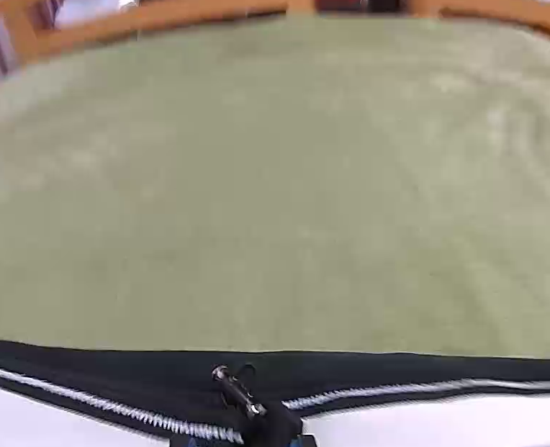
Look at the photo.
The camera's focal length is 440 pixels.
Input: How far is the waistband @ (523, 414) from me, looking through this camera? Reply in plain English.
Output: The waistband @ (523, 414) is at a depth of 5.6 in.
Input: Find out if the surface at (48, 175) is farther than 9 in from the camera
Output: Yes.
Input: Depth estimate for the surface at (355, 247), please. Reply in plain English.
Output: Along the camera's viewing axis, the surface at (355, 247) is 11.5 in out.
